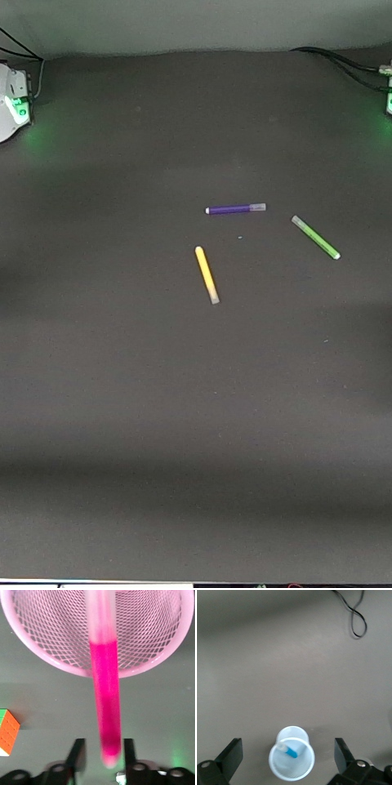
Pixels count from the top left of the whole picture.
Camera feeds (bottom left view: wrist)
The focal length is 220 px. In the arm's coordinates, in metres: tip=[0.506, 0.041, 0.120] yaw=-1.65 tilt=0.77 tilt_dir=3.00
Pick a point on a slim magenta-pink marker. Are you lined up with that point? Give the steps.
Slim magenta-pink marker: at (105, 688)
Spot straight below the gripper: (114, 646)
Gap right in the picture ≈ 0.004 m
Gap up in the picture ≈ 0.076 m, ignoring height (the point only appears below the landing spot because of the viewpoint)
Picture right, in the arm's axes = (cos(yaw), sin(yaw)) = (cos(-1.65), sin(-1.65)) = (-0.079, -0.997)
Picture up, in the arm's axes = (-sin(yaw), cos(yaw)) = (0.997, -0.079)
Move = gap right · picture right + gap up · picture up = 0.004 · (-0.079, -0.997) + 0.076 · (0.997, -0.079) = (0.075, -0.010) m
Goal = tip + move = (0.506, 0.041) + (0.075, -0.010) = (0.581, 0.031) m
Distance to move = √(0.075² + (-0.010)²) = 0.076 m
Lined up (within 0.02 m)? 0.076 ≥ 0.02, so no
